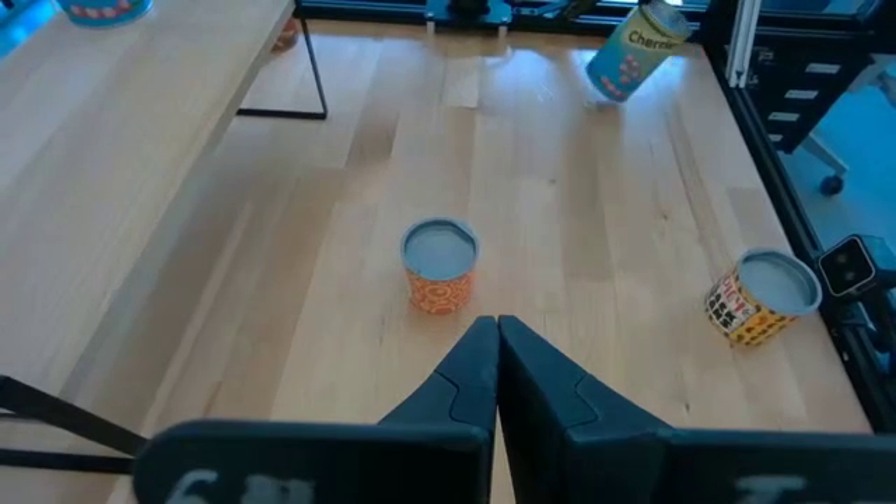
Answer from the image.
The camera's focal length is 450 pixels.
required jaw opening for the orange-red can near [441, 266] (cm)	6
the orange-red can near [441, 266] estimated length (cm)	8
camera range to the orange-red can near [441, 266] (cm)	37
